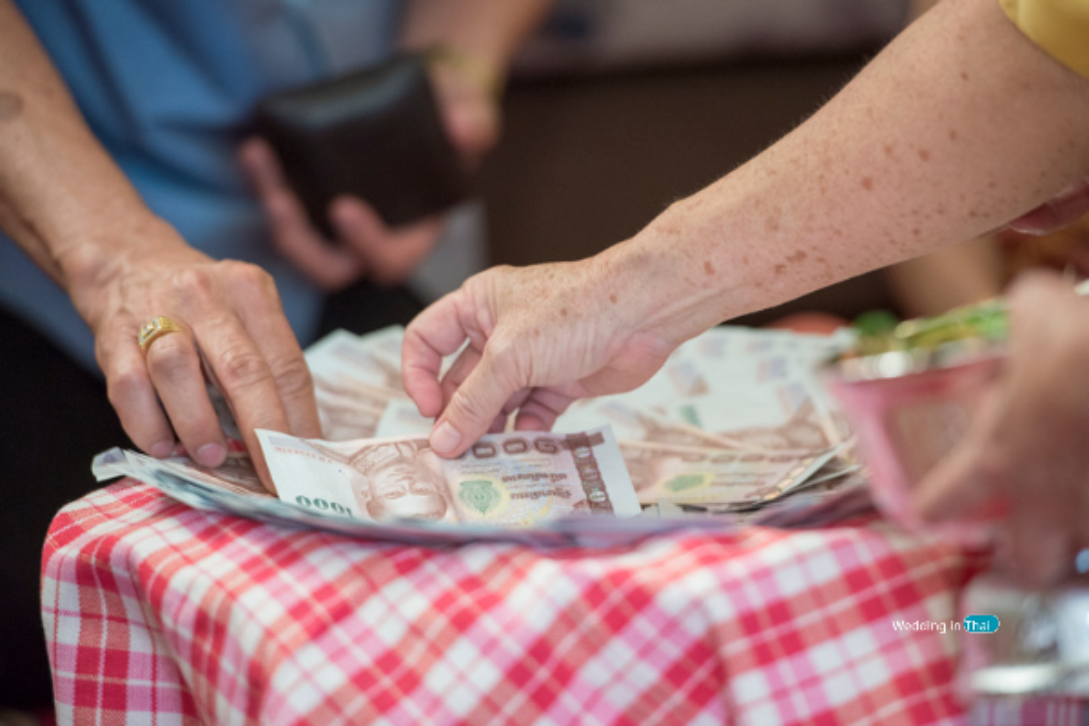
The estimated depth of the black wallet seen at (367, 142) from the camera is 660 mm.
From where the picture was taken, the banknote seen at (454, 481) is about 481 mm away.
Looking at point (411, 13) and point (950, 120), the one further back is point (411, 13).
The depth at point (425, 567) is 380 mm.
Measured from the camera, point (1028, 400) is 290 mm away.
